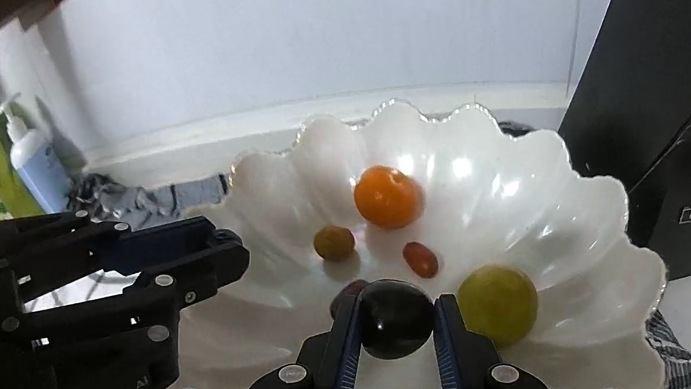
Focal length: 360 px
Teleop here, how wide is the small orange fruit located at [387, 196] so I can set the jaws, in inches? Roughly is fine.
2 in
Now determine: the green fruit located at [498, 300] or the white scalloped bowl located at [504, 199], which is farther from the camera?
the white scalloped bowl
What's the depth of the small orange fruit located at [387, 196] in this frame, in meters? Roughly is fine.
0.25 m
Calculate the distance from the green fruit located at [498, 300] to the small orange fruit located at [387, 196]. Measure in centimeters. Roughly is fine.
11 cm
